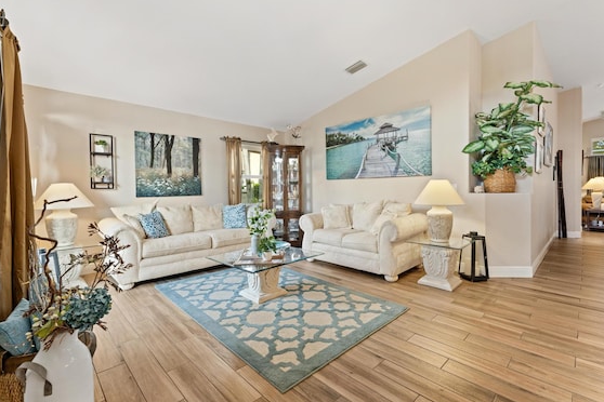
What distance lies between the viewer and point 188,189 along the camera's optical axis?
196 inches

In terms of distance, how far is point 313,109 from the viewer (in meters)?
5.53

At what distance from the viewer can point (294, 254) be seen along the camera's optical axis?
3341mm

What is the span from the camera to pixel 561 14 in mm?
3355

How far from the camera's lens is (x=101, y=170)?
164 inches

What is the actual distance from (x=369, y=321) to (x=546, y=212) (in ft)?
14.1

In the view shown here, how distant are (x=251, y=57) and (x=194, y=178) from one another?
7.60ft

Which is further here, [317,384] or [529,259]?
[529,259]

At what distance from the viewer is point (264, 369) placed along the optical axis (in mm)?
1925

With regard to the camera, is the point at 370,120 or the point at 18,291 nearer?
the point at 18,291

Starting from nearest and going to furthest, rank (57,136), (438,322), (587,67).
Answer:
(438,322), (57,136), (587,67)

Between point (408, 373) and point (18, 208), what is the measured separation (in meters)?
2.68

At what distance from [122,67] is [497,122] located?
474cm

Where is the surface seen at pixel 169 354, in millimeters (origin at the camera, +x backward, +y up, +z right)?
(-2131, -1090, -937)

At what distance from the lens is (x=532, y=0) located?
10.3 feet

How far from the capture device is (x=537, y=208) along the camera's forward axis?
3.97m

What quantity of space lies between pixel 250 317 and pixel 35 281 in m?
1.58

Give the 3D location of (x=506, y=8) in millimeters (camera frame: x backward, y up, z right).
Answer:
(-3252, 2266, 2392)

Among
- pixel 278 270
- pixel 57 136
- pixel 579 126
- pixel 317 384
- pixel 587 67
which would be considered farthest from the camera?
pixel 579 126

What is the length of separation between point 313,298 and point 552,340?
6.46 ft

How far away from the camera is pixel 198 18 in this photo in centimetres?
293

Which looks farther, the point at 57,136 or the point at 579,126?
the point at 579,126

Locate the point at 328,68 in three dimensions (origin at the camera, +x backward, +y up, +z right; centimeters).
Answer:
(-423, 197, 40)
